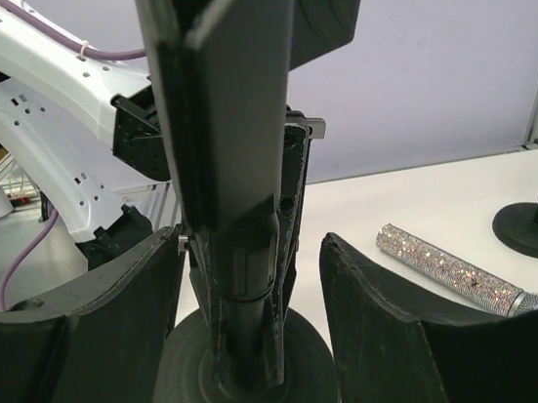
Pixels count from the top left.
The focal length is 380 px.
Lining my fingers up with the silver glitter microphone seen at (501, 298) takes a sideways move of 280 millimeters right.
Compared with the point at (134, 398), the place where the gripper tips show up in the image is higher.
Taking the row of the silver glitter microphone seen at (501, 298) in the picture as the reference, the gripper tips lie above it.
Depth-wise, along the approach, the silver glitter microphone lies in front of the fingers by 102 millimeters.
